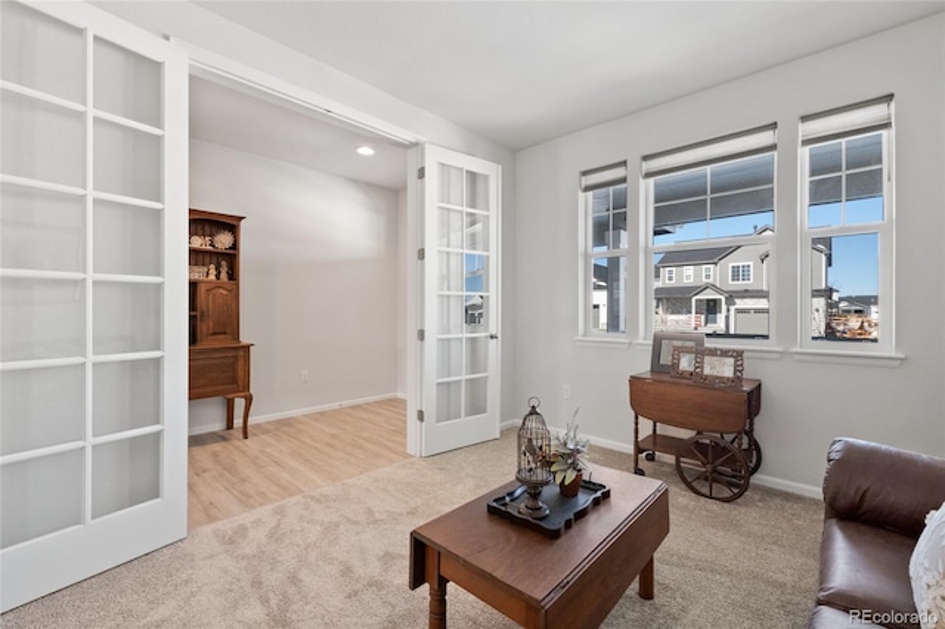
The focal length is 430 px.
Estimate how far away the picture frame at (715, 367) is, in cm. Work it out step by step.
Endpoints: (693, 367), (743, 367)
Actual span ≈ 29.6 cm
Span in the image = 743 − 693 = 50 px
Distance = focal length × actual span ÷ span in the image = 430 × 29.6 ÷ 50 = 254.6 cm
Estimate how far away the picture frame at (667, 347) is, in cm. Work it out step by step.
Endpoints: (652, 345), (704, 345)
Actual span ≈ 36.3 cm
Span in the image = 704 − 652 = 52 px
Distance = focal length × actual span ÷ span in the image = 430 × 36.3 ÷ 52 = 300.2 cm
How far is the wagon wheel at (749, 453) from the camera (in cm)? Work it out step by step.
Endpoints: (736, 435), (757, 472)
Actual span ≈ 26.4 cm
Span in the image = √((757 − 736)² + (472 − 435)²) = 43 px
Distance = focal length × actual span ÷ span in the image = 430 × 26.4 ÷ 43 = 264.0 cm
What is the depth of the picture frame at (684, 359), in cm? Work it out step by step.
Endpoints: (672, 347), (703, 347)
Actual span ≈ 19.4 cm
Span in the image = 703 − 672 = 31 px
Distance = focal length × actual span ÷ span in the image = 430 × 19.4 ÷ 31 = 269.1 cm
